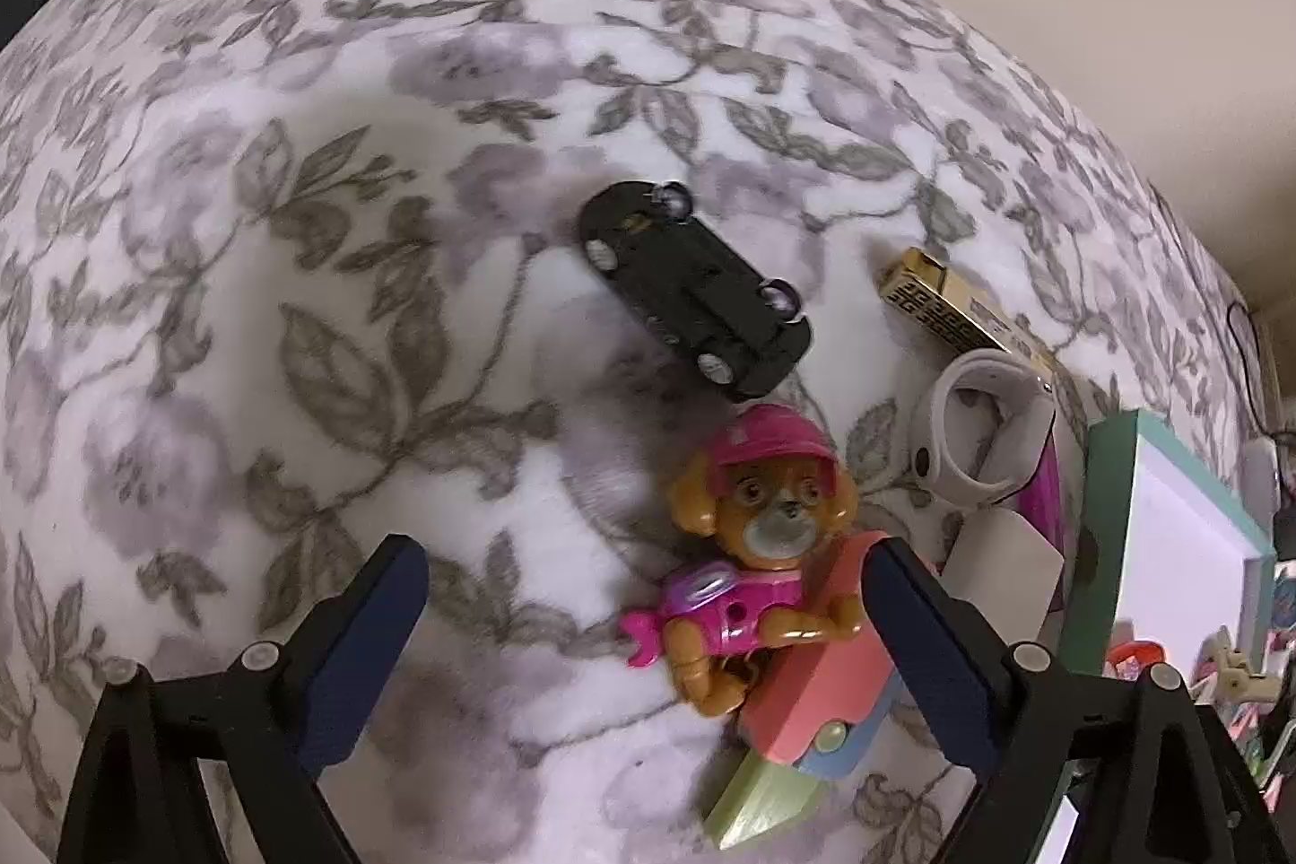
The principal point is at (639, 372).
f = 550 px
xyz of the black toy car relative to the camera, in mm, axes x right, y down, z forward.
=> (15, -27, 146)
